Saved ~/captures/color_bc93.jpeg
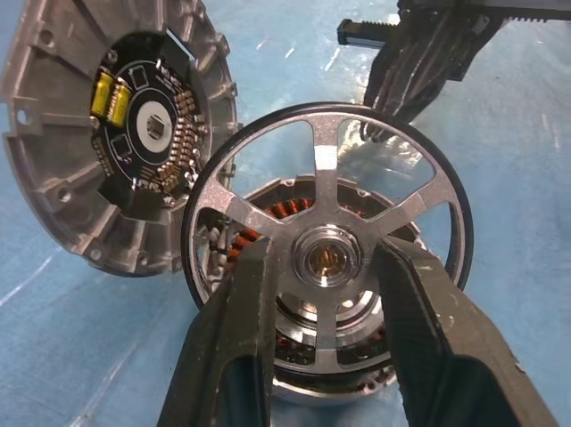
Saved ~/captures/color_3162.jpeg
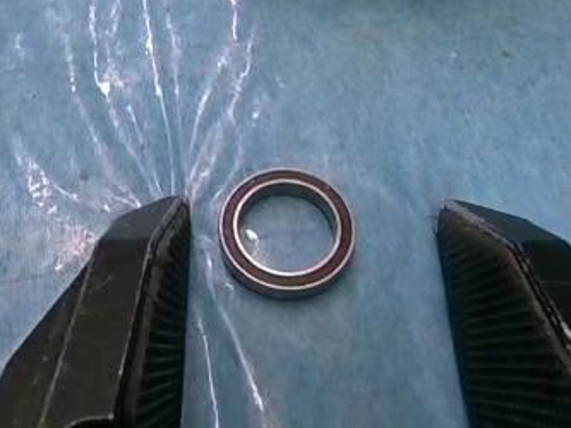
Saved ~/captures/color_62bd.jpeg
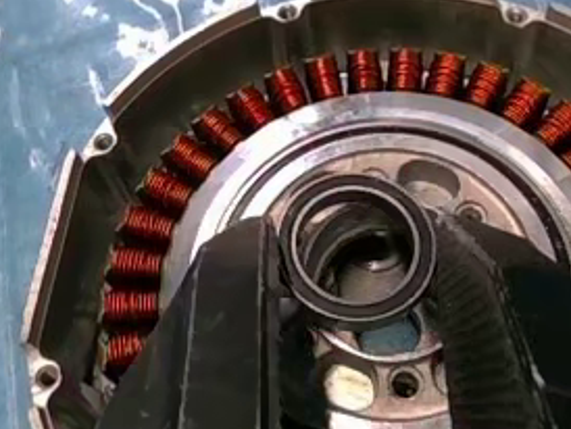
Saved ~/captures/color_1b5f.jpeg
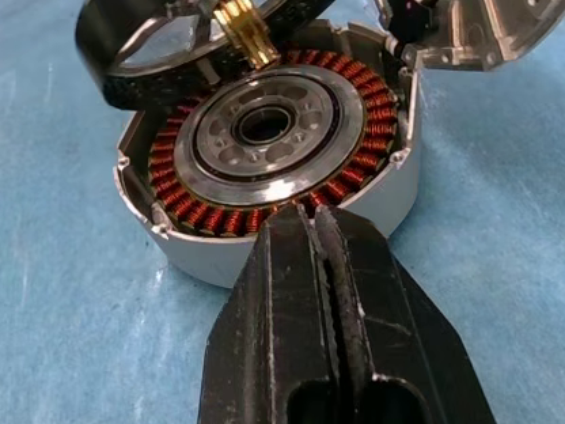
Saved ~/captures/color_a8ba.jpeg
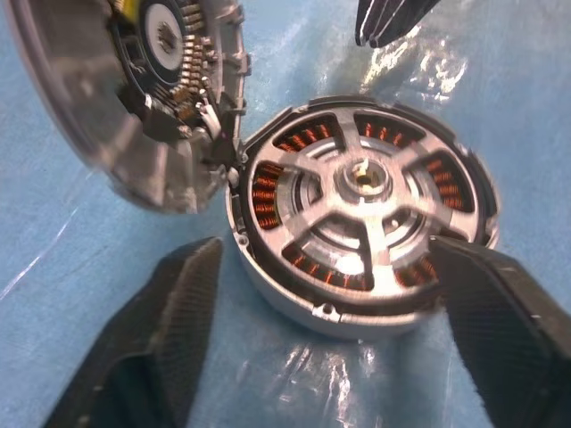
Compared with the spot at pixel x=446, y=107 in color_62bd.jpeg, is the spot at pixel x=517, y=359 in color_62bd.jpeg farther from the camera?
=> No
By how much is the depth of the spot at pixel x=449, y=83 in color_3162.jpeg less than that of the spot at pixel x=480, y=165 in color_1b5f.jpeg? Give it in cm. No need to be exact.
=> 4 cm
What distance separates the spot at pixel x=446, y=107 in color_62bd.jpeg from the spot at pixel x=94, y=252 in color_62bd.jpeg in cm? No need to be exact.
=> About 5 cm
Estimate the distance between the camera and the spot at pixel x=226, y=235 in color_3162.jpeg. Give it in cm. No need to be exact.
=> About 10 cm
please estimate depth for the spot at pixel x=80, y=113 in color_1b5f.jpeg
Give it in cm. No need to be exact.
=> About 24 cm
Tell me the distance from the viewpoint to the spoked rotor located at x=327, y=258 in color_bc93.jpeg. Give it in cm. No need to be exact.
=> About 10 cm
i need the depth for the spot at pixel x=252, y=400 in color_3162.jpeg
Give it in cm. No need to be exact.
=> About 9 cm
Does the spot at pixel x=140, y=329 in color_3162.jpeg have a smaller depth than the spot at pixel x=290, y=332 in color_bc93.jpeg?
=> Yes
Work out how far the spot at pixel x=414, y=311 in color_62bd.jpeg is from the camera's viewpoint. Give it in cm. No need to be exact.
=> About 10 cm
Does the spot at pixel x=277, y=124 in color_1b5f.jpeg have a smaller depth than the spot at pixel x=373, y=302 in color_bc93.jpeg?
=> No
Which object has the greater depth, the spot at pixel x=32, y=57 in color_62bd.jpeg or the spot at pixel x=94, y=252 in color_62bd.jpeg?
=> The spot at pixel x=32, y=57 in color_62bd.jpeg
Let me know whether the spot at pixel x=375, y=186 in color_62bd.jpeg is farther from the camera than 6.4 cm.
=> Yes
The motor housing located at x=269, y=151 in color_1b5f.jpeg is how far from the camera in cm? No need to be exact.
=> About 15 cm
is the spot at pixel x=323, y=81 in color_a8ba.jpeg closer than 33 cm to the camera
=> Yes
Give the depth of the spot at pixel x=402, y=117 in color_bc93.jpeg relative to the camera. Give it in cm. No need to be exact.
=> About 16 cm
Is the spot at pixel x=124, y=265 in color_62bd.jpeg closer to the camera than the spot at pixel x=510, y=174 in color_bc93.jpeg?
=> Yes
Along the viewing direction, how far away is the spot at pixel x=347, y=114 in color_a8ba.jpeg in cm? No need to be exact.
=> About 14 cm
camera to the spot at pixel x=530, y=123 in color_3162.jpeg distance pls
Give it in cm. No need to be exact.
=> About 12 cm
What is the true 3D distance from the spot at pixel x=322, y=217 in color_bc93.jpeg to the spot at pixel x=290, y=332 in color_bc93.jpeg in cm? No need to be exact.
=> About 5 cm
